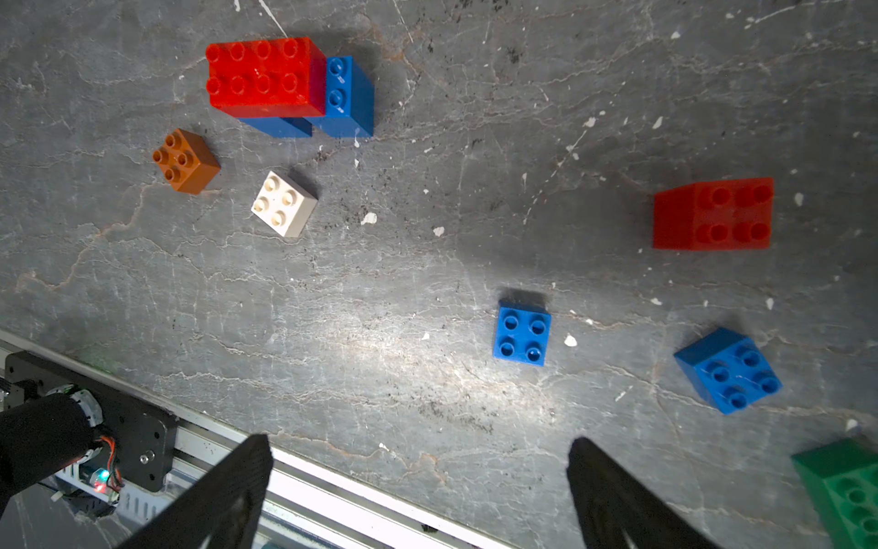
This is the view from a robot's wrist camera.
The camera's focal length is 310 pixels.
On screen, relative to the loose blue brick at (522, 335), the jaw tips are lower.
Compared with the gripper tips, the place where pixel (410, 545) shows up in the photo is lower.
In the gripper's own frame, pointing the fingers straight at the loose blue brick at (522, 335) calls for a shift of 6 centimeters to the right and 3 centimeters down.
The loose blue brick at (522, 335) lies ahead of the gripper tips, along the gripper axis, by 9 centimeters.
